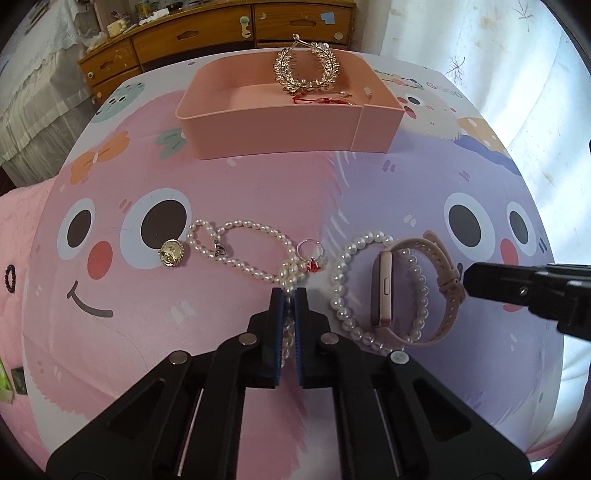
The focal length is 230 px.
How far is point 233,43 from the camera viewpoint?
23.55 inches

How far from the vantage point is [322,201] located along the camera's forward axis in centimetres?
16.1

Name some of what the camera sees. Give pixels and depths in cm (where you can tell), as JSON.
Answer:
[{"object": "pink tray", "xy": [281, 125], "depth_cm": 15.6}, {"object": "pink smartwatch", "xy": [384, 292], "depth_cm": 10.9}, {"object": "wooden dresser", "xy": [206, 33]}, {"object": "gold pendant", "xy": [172, 252], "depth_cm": 13.9}, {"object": "red string bracelet", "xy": [321, 100]}, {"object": "red stone", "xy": [313, 266], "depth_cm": 13.9}]

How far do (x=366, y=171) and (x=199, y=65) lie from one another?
1.078 ft

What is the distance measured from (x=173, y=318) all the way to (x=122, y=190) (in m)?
0.134

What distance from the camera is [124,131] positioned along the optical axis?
0.692ft

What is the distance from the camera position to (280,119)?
151 millimetres

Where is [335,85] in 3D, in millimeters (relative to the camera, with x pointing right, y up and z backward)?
(55, 176, -228)

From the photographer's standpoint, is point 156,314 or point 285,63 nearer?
point 156,314

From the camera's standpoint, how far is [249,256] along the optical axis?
0.470 ft

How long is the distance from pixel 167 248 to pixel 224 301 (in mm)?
54

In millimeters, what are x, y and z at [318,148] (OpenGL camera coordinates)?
(24, 70, -180)

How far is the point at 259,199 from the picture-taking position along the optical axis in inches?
6.37

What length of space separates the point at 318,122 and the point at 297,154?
3.5 centimetres

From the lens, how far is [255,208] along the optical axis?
15.9cm

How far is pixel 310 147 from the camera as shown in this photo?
17.9cm

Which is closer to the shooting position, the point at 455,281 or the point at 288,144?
the point at 455,281
